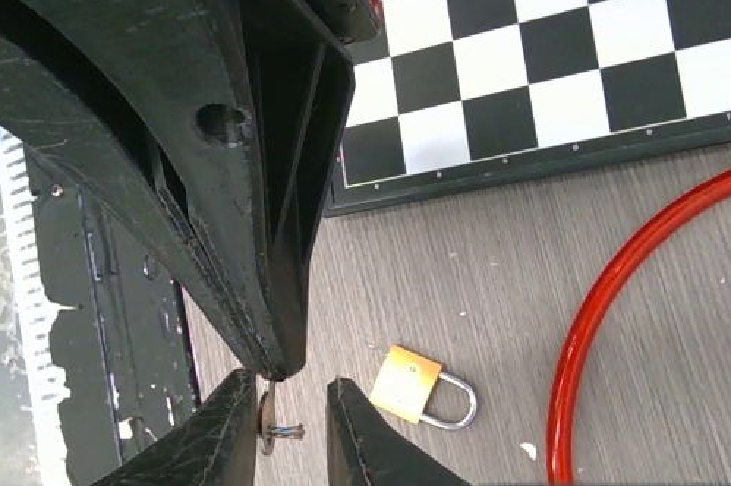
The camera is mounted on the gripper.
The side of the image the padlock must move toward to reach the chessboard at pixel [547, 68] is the right.
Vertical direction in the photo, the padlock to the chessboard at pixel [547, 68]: up.
